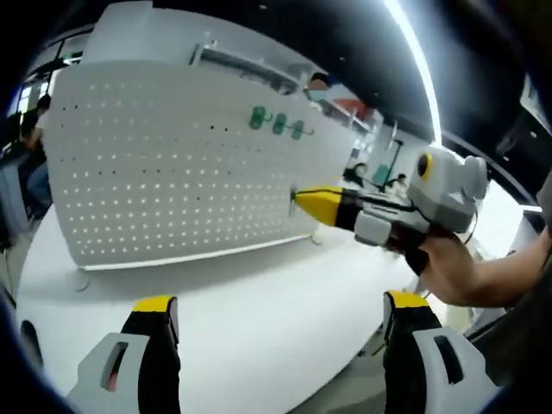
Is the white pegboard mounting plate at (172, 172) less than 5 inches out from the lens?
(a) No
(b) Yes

(a) No

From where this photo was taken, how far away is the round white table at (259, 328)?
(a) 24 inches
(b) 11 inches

(b) 11 inches

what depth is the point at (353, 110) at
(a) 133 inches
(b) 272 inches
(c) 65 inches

(a) 133 inches

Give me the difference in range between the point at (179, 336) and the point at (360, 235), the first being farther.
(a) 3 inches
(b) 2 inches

(a) 3 inches

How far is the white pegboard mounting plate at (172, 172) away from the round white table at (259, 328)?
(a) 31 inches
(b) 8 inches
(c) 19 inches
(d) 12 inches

(d) 12 inches

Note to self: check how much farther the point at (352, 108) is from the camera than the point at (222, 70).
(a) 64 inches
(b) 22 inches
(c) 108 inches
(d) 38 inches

(a) 64 inches

